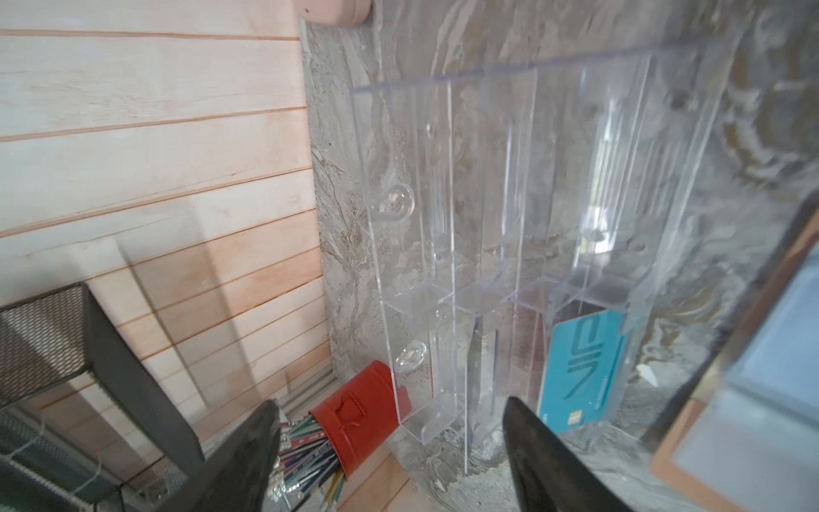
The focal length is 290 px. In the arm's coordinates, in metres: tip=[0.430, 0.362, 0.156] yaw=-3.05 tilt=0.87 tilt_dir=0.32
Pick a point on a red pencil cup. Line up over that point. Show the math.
Red pencil cup: pixel (358, 416)
Going straight down, the gripper lands at: (573, 247)
Offset right in the image ≈ -0.136 m
Offset up in the image ≈ -0.293 m
Image right, in the arm's axes = (cos(yaw), sin(yaw)) = (cos(-3.05), sin(-3.05)) = (-0.996, -0.091)
Image up, in the arm's axes = (-sin(yaw), cos(yaw)) = (0.091, -0.996)
Move = offset right × image right + offset up × image up = -0.136 × (-0.996, -0.091) + (-0.293) × (0.091, -0.996) = (0.109, 0.304) m
Target = tip + move = (0.430, 0.362) + (0.109, 0.304) = (0.539, 0.666) m
Length of the move = √(0.109² + 0.304²) = 0.323 m
Lined up before moving (within 0.02 m)? 0.323 ≥ 0.02, so no
